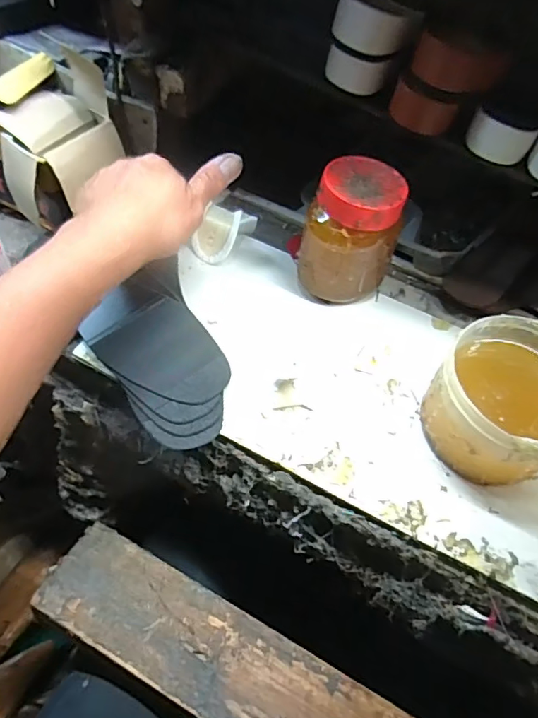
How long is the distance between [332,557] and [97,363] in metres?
0.244

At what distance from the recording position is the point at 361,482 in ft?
1.240

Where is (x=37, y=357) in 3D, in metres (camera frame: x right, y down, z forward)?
(-0.144, -0.001, 0.317)

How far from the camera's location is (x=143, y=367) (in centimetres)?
41.3

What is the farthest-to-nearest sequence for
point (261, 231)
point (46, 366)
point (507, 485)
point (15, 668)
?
point (15, 668), point (261, 231), point (507, 485), point (46, 366)

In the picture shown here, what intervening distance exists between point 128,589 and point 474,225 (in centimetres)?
49.2

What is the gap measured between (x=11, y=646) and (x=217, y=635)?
0.357 metres

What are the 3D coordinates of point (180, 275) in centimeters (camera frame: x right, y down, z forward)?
(-8.2, -7.7, 47.2)

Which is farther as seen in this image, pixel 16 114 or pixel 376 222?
pixel 16 114

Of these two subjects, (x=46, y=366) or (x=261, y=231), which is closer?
(x=46, y=366)

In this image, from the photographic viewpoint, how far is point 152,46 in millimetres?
437

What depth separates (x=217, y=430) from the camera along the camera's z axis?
1.289 feet

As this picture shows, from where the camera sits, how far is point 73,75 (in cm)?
47.6

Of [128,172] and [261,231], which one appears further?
[261,231]

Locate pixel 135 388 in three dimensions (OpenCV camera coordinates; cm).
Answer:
(-10.6, 2.3, 40.3)

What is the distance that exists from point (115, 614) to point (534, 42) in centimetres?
71.6

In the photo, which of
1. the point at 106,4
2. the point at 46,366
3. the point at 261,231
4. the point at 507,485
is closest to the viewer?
the point at 46,366

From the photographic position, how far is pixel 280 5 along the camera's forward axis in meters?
0.545

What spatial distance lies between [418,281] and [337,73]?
0.206 meters

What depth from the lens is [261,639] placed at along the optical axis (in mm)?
450

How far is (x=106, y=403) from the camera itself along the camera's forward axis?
1.470 feet

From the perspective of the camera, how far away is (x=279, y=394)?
1.337 feet

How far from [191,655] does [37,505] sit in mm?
426
